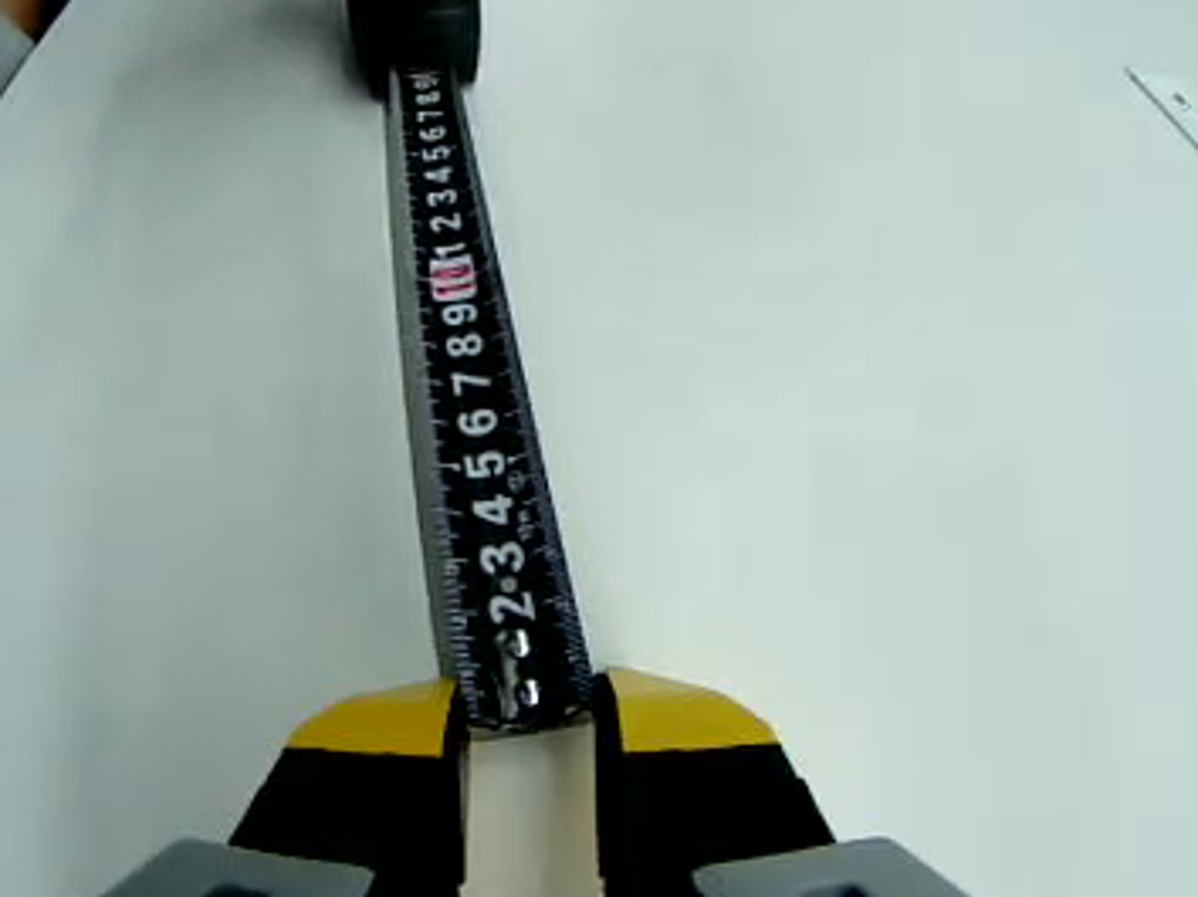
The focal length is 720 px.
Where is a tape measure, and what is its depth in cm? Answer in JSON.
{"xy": [495, 560], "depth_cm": 12.4}
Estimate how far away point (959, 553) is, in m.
0.133
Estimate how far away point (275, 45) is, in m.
0.271
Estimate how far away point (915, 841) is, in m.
0.099
